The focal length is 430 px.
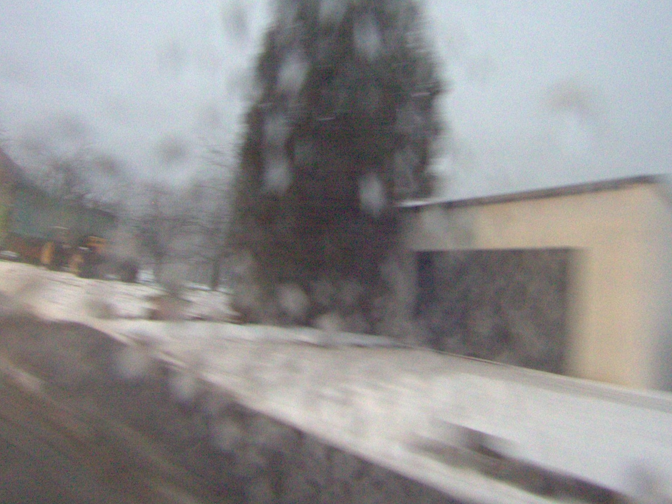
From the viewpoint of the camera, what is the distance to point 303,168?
849cm

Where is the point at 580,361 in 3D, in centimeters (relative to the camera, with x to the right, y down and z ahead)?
(398, 171, 699)

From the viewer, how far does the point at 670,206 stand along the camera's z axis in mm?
6704

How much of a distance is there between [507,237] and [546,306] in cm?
142

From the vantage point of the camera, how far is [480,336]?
28.6 ft

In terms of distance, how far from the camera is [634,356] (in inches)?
250

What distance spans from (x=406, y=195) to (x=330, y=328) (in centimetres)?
316

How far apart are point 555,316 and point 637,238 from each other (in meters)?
1.76

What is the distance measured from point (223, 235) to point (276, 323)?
321 inches

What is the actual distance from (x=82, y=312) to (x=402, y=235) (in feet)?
22.3

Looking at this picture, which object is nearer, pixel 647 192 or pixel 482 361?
pixel 647 192

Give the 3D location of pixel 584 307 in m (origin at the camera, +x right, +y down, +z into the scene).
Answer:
(4.06, 0.88, 7.05)

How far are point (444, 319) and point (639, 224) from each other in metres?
4.11

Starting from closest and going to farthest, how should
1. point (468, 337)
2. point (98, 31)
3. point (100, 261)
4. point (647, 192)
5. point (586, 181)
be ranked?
point (98, 31) < point (647, 192) < point (586, 181) < point (468, 337) < point (100, 261)

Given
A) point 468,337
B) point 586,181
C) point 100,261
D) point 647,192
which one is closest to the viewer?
point 647,192

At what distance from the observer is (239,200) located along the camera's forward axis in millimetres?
9016

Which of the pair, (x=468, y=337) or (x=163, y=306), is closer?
(x=163, y=306)

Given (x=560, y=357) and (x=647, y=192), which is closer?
(x=647, y=192)

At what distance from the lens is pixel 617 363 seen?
21.5 ft

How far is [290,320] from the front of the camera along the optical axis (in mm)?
8508

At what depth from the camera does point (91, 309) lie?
7.91 meters

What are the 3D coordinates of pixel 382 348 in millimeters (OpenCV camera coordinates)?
(953, 1898, 8861)

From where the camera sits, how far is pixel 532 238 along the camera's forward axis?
7.92m
